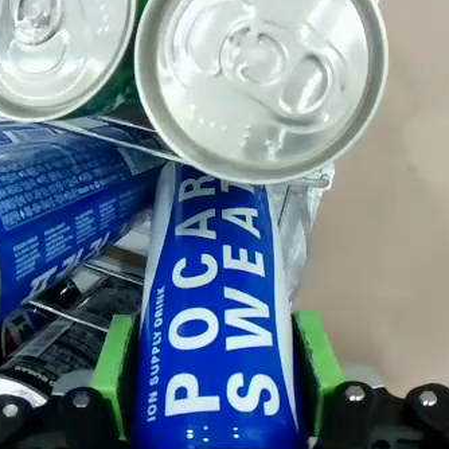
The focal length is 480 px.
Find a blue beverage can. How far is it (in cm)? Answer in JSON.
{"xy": [214, 413], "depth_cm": 10.2}
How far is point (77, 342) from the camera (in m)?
0.18
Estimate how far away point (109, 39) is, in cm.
9.8
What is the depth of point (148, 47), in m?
0.10
